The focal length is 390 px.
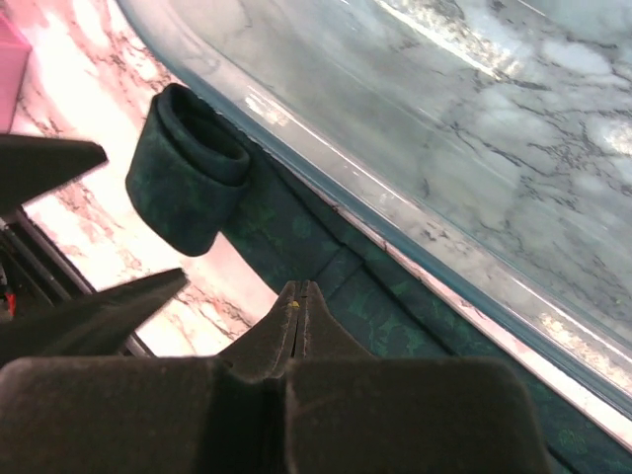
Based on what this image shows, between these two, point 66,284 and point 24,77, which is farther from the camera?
point 66,284

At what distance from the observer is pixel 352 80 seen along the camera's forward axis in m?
0.18

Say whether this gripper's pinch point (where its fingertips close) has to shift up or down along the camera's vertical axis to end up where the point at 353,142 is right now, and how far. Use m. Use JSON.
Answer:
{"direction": "up", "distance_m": 0.067}

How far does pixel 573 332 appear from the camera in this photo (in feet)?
0.55

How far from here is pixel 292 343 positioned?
3.45 inches

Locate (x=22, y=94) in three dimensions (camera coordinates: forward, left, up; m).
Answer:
(0.300, 0.232, 0.113)

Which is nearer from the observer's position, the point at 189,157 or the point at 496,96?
the point at 496,96

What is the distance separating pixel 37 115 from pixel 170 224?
0.20m

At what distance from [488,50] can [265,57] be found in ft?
0.35

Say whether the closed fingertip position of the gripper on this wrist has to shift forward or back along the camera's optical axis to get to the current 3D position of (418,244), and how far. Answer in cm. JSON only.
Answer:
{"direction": "forward", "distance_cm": 3.9}

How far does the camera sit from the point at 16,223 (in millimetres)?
350

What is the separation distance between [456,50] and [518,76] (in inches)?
1.05

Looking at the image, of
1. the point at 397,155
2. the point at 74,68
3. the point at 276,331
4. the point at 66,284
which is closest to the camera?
the point at 276,331

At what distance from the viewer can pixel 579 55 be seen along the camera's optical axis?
5.53 inches

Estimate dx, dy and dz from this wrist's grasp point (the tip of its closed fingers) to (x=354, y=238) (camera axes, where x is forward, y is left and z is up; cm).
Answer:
(4.9, -2.4, 2.0)

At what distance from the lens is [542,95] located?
0.15 metres

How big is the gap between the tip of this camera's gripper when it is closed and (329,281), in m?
0.05

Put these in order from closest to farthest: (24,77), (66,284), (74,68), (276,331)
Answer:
(276,331), (74,68), (24,77), (66,284)

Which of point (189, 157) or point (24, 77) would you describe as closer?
point (189, 157)

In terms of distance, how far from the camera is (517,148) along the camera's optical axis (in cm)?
15.8

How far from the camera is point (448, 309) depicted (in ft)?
0.62

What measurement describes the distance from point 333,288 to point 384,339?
36mm

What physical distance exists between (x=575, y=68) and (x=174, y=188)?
6.97 inches

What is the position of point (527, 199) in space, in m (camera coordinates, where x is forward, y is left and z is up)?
(0.161, -0.088, 0.016)

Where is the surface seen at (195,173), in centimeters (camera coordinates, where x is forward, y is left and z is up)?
(18.3, 5.8, 3.1)

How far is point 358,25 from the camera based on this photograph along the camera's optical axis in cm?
17.3

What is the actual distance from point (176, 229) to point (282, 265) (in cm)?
5.9
